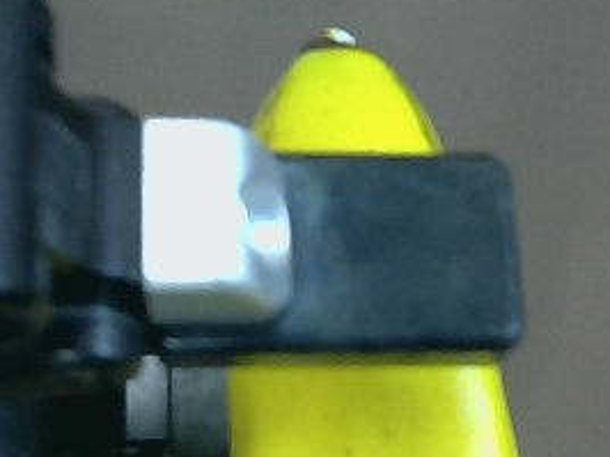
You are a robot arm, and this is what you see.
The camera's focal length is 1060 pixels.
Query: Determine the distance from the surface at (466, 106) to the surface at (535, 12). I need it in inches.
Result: 1.8in
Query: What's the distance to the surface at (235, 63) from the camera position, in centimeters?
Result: 52.5cm
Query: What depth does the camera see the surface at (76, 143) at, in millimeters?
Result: 93mm
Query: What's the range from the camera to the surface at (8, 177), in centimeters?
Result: 8.1cm
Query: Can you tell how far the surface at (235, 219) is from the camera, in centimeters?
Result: 10.0cm
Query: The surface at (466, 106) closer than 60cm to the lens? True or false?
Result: True
